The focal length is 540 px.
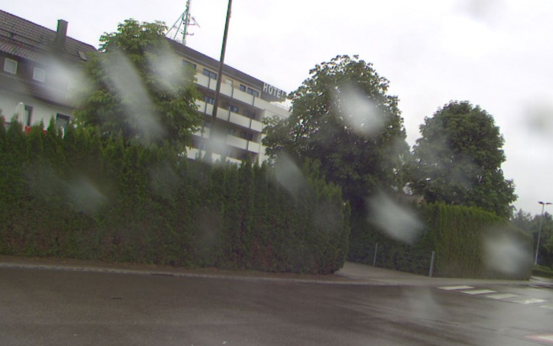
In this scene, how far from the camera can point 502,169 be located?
3722 centimetres

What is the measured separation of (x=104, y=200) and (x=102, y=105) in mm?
5729

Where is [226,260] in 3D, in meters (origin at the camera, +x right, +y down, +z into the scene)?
(-1.36, 2.30, 14.74)

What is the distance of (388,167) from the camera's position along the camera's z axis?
867 inches

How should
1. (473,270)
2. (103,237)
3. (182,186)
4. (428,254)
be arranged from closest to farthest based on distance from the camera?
(103,237)
(182,186)
(428,254)
(473,270)

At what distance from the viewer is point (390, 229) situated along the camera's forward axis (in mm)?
22426

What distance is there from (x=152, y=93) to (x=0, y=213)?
5.32 meters

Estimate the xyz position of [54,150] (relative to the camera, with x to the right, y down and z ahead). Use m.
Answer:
(-4.93, -0.44, 12.57)

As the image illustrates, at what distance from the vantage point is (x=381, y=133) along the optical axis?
70.6 feet

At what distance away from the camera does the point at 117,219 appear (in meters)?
13.1

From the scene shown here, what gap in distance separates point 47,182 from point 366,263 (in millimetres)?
14083

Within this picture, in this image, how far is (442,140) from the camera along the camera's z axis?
37.7 m

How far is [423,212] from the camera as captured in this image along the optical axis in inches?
857

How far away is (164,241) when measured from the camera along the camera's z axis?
13.7 m

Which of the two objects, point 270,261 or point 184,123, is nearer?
point 270,261

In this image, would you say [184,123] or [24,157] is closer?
[24,157]

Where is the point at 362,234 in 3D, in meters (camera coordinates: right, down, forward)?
(3.74, 2.57, 23.17)

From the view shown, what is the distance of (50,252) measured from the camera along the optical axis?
12.4m

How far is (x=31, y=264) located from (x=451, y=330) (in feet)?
27.5

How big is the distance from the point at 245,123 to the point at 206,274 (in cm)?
6028

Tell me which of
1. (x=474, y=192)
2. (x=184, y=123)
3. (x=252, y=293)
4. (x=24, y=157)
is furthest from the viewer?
(x=474, y=192)

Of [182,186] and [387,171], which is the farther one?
[387,171]

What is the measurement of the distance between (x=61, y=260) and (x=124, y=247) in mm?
1454
